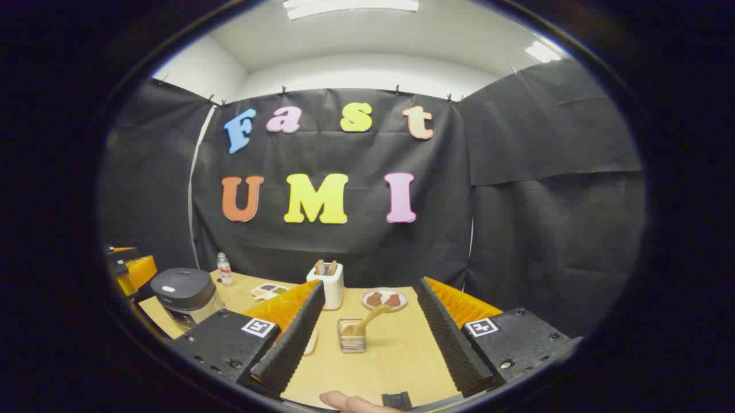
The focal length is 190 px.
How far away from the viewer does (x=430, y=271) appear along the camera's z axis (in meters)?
0.98

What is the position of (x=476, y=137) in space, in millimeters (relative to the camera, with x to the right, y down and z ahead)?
(690, -529, 952)

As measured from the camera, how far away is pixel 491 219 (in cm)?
85.6

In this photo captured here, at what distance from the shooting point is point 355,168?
1.03 metres

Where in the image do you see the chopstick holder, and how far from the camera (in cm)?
(352,335), 38.8 cm

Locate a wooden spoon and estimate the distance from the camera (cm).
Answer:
(367, 318), 41.1 cm

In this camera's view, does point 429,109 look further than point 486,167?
Yes

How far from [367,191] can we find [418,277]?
2.083 ft

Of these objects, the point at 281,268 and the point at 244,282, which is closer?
the point at 244,282

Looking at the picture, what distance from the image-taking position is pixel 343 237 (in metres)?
0.97

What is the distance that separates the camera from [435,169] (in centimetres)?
102.0

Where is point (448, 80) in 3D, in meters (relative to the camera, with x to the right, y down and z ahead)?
(0.725, -1.357, 1.154)

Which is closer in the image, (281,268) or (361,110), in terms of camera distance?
(281,268)

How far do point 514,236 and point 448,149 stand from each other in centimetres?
71.2

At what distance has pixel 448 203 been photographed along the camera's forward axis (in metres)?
1.00

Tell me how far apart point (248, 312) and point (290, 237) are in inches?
37.59

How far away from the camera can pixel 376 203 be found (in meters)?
0.99

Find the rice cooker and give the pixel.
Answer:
(185, 296)

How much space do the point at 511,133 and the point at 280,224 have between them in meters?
1.43

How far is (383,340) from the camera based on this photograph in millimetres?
449
